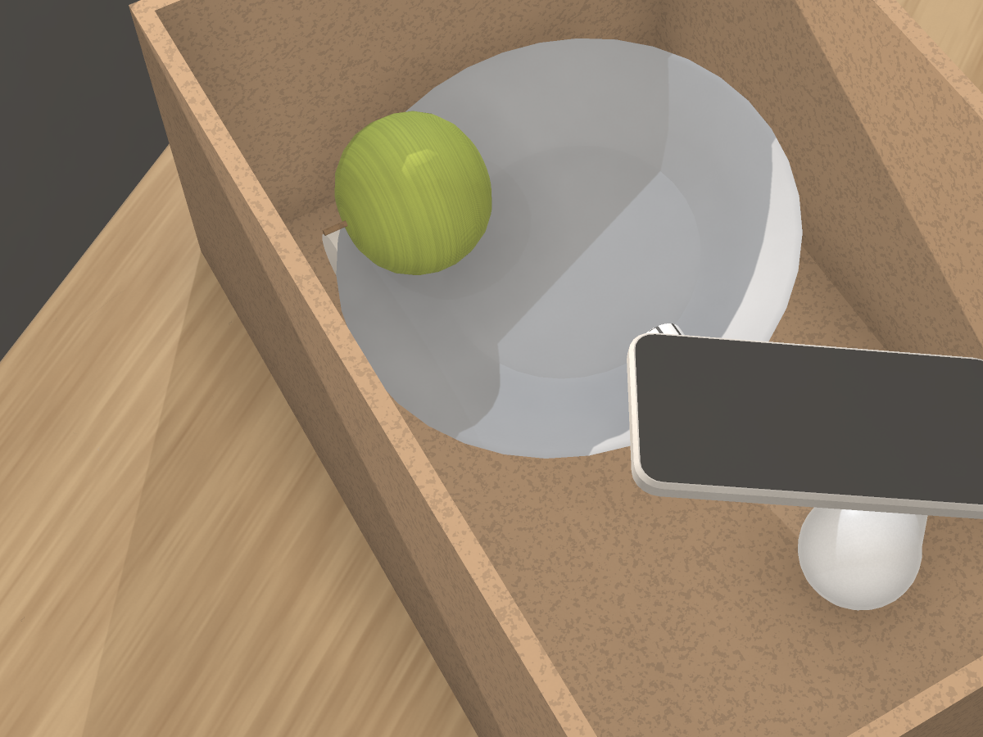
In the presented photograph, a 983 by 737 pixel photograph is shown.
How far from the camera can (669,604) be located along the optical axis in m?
0.66

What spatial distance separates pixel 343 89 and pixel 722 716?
319mm

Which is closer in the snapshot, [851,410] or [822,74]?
[851,410]

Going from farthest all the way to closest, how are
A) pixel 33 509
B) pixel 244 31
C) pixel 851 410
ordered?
pixel 33 509 > pixel 244 31 > pixel 851 410

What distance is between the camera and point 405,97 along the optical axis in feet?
2.38

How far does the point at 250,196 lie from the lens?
0.56m

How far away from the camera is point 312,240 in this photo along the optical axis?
0.75m

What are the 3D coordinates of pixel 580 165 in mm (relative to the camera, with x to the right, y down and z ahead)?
(39, -89, 679)

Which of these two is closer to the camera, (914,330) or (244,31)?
(244,31)

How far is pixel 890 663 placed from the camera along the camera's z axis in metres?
0.65

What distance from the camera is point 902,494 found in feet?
1.81

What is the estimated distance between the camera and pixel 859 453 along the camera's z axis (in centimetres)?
56.0

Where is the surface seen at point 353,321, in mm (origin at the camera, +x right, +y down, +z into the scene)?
(-58, -20, 648)

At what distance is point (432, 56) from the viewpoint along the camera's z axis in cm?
71.3

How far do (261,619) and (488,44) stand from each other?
0.28m

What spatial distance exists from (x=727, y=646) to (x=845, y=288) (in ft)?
0.61

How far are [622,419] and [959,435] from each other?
12.8 cm

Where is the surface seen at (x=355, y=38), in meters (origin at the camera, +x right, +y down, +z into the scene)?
(-0.059, -0.143, 0.676)

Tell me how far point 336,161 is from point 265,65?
0.285 ft

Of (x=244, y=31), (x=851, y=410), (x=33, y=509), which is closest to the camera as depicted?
(x=851, y=410)

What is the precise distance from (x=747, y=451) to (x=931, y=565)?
15.8 cm

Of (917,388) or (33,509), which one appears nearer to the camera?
(917,388)

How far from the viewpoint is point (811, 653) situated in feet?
2.12
